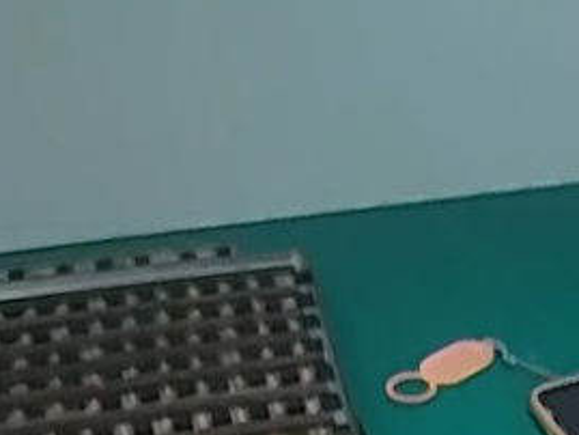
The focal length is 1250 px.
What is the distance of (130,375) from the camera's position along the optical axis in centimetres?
55.3

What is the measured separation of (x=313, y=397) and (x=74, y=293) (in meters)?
0.151

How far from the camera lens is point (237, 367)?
555mm

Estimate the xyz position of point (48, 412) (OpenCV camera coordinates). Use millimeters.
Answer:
(-100, 81, 531)

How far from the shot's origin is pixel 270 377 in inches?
21.39

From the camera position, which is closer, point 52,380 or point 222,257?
point 52,380

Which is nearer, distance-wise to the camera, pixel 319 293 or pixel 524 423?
pixel 524 423

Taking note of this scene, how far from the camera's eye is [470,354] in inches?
22.86

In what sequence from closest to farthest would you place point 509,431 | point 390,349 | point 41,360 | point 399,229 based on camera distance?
point 509,431
point 41,360
point 390,349
point 399,229

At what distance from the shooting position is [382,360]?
2.028 ft

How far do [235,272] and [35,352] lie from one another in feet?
0.375

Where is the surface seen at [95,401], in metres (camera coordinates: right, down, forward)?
(-0.081, 0.077, 0.532)

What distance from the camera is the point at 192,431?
1.663 ft

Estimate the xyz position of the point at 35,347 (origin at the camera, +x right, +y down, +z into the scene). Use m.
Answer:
(-0.115, 0.060, 0.584)

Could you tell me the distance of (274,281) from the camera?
2.079 feet

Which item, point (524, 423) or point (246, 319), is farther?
point (246, 319)

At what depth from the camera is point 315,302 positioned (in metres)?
0.598

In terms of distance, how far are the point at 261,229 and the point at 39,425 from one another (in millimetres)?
224

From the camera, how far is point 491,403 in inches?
21.43

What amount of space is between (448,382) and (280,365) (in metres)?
0.079

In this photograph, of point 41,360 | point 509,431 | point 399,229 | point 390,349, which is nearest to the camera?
point 509,431

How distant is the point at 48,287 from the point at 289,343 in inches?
5.51

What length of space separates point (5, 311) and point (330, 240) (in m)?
0.178
